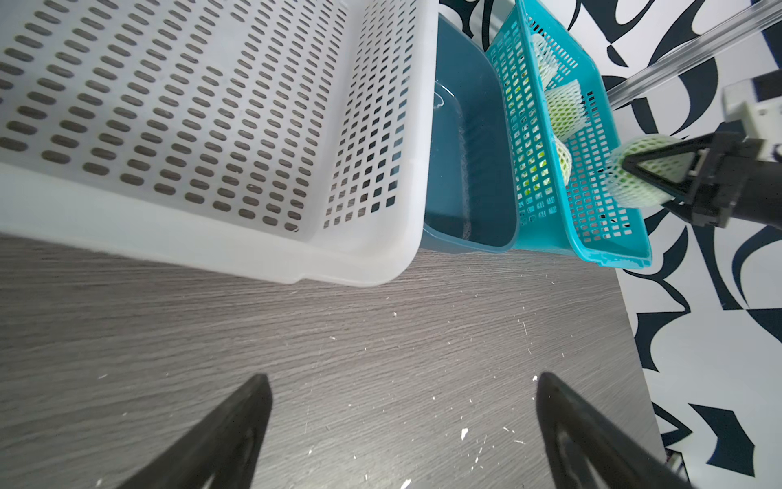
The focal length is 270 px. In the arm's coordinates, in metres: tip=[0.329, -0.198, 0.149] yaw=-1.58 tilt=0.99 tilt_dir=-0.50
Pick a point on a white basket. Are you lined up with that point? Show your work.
White basket: pixel (216, 135)
Where the gripper would land, going straight down: (293, 367)
Gap right in the picture ~ -0.076 m
Gap up in the picture ~ 0.149 m
Picture right, in the arm's axes = (cos(yaw), sin(yaw)) = (cos(-1.58), sin(-1.58)) = (-0.009, -1.000)
Picture up, in the arm's axes = (-sin(yaw), cos(yaw)) = (1.000, -0.009)
Move = gap right * picture right + gap up * picture up = -0.076 * (-0.009, -1.000) + 0.149 * (1.000, -0.009) = (0.150, 0.075) m
Goal = tip + move = (0.329, -0.198) + (0.150, 0.075) = (0.479, -0.123) m
Length of the move = sqrt(0.150**2 + 0.075**2) = 0.168 m
Lined up (within 0.02 m)? 0.168 >= 0.02, so no
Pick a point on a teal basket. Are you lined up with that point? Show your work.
Teal basket: pixel (563, 206)
Where the gripper would land, going straight down: (293, 367)
Gap right in the picture ~ 0.213 m
Gap up in the picture ~ 0.133 m
Picture right, in the arm's axes = (cos(yaw), sin(yaw)) = (cos(-1.58), sin(-1.58)) = (-0.009, -1.000)
Picture up, in the arm's axes = (-sin(yaw), cos(yaw)) = (1.000, -0.009)
Move = gap right * picture right + gap up * picture up = 0.213 * (-0.009, -1.000) + 0.133 * (1.000, -0.009) = (0.131, -0.214) m
Goal = tip + move = (0.329, -0.198) + (0.131, -0.214) = (0.460, -0.412) m
Length of the move = sqrt(0.131**2 + (-0.214)**2) = 0.251 m
Lined up (within 0.02 m)? 0.251 >= 0.02, so no
